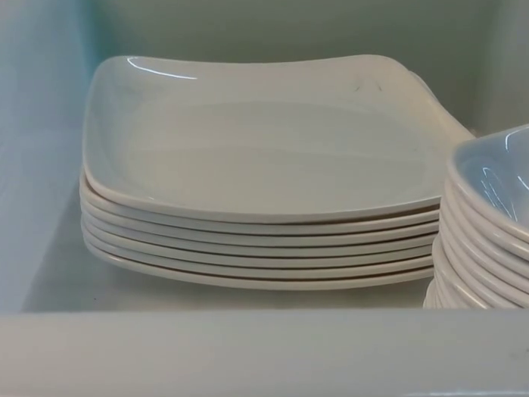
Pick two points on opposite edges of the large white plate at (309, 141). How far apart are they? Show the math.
Real span ≈ 23.6 cm
Opposite edges: (84, 140), (468, 138)
Span in the image = sqrt((468 - 84)^2 + (140 - 138)^2) = 384 px
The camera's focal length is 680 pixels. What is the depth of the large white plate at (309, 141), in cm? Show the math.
Distance = focal length * real span / span in the image = 680 * 23.6 / 384 = 41.8 cm
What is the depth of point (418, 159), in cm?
43.1
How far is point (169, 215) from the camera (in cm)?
35.1
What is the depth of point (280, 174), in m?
0.417
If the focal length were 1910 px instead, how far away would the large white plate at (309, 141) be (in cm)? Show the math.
Distance = focal length * real span / span in the image = 1910 * 23.6 / 384 = 117.4 cm
